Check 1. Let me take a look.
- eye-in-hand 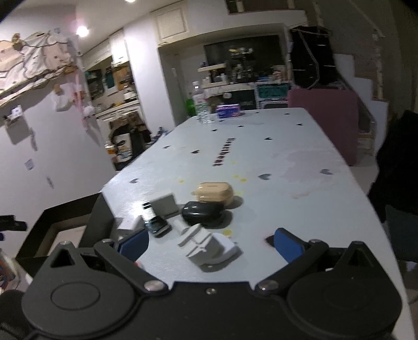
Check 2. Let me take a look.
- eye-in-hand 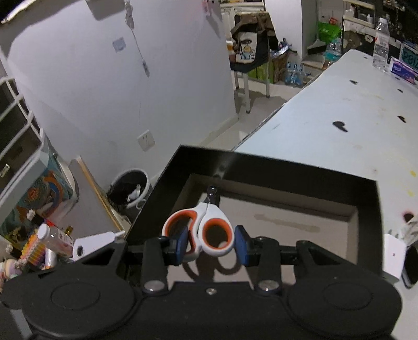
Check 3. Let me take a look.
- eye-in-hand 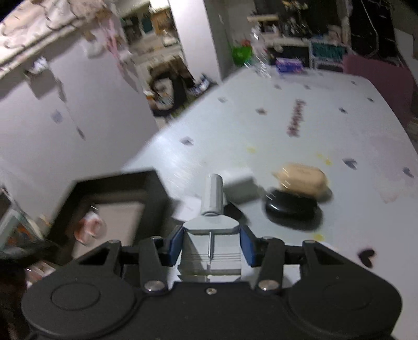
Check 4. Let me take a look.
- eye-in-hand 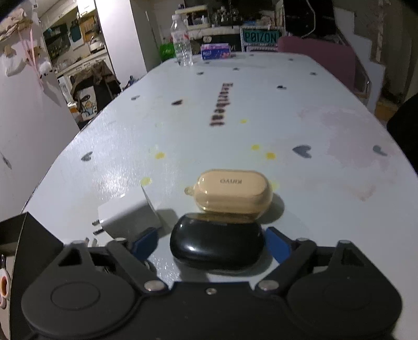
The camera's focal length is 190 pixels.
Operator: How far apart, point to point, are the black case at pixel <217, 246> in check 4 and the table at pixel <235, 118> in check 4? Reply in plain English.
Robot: My estimate is 9.5 inches.
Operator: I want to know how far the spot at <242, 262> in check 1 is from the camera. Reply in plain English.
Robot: The spot at <242, 262> in check 1 sits about 9.8 inches away.
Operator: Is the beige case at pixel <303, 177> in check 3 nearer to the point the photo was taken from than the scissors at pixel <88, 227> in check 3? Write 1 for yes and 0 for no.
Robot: 1
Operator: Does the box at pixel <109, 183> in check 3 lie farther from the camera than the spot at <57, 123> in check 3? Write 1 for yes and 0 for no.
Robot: 0
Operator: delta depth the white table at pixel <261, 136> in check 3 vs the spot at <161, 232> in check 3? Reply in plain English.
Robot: 5.3 inches.
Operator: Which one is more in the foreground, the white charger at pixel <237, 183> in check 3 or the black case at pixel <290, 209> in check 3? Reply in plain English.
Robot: The black case, by the look of it.
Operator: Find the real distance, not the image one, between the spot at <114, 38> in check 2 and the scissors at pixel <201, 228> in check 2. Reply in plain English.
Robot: I'd say 34.6 inches.
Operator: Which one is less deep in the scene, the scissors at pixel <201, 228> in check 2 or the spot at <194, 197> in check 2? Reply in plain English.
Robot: That would be the scissors at pixel <201, 228> in check 2.
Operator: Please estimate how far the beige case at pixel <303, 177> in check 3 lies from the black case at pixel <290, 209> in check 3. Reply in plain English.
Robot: It's about 2.1 inches.
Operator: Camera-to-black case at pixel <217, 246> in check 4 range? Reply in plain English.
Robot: Looks like 5.6 inches.
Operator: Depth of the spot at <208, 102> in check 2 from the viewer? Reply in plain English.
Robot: The camera is 46.2 inches from the spot at <208, 102> in check 2.
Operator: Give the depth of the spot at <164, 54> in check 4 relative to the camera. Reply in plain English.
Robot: About 70.9 inches.
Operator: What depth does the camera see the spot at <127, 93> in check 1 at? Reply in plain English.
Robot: 88.3 inches.
